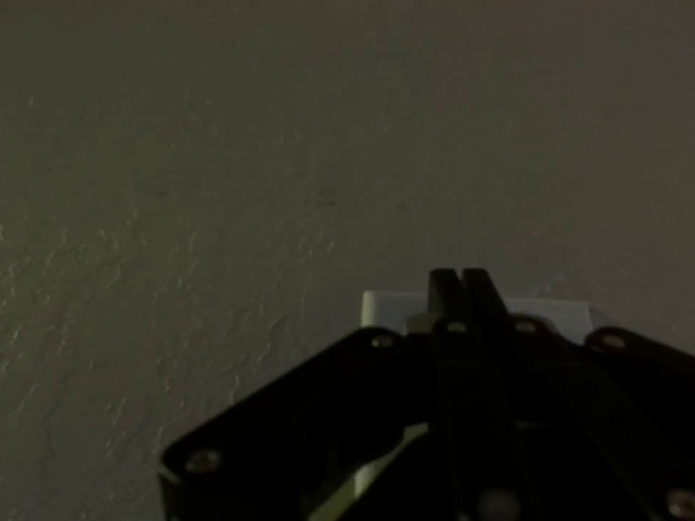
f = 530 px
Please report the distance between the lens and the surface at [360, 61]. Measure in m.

~0.261 m

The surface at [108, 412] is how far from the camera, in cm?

~16.4 cm

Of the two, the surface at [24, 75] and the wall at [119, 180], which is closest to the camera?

the wall at [119, 180]

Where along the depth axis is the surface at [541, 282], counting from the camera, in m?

~0.194 m

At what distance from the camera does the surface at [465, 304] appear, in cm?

~14.1 cm

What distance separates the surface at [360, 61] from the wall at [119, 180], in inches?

~5.0 in

